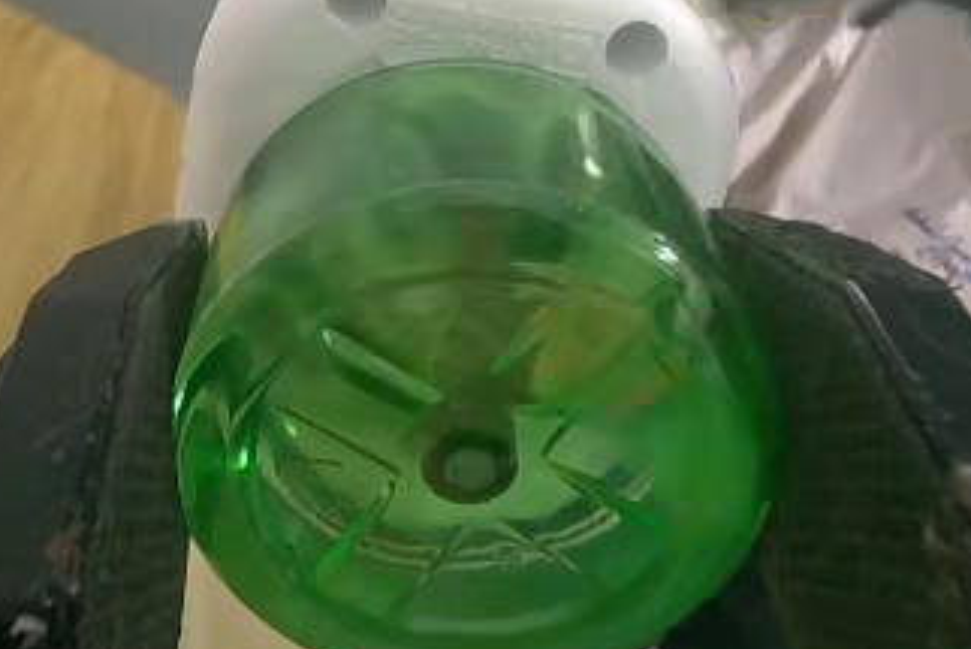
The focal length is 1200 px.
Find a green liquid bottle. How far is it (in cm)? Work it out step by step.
Location: (480, 442)
Edge pixels: (179, 372), (764, 372)
Apparent size = 764 - 179 = 585 px
True size ≈ 3.9 cm
Distance = focal length × true size / apparent size = 1200 × 3.9 / 585 = 8.0 cm
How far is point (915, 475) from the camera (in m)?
0.064
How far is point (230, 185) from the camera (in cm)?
10.6
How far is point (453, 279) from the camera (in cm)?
7.8
